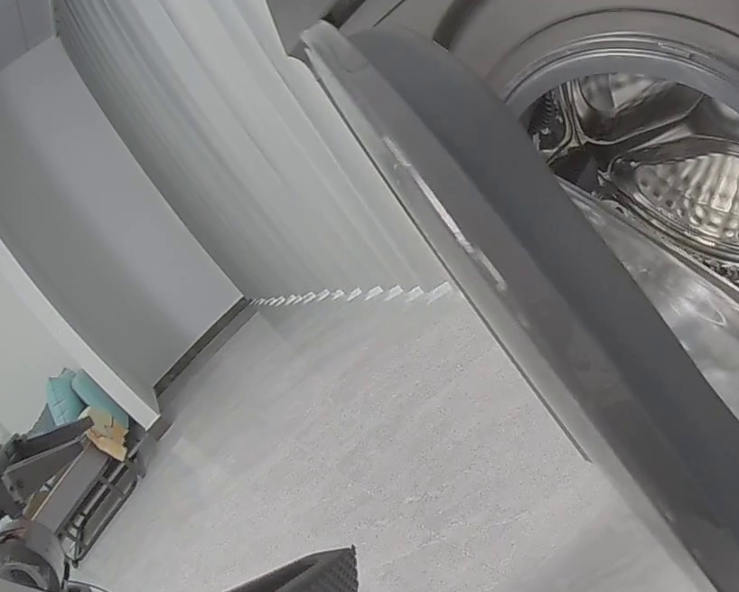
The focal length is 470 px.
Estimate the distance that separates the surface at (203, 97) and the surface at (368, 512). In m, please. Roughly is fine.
~1.77 meters
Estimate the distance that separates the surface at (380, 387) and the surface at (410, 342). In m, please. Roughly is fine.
~0.20 meters
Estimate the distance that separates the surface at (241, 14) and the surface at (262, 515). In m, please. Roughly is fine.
~1.50 meters
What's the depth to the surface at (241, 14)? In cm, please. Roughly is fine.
Approximately 145 centimeters.
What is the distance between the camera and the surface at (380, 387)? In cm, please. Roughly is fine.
Around 149 centimeters.
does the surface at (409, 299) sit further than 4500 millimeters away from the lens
No
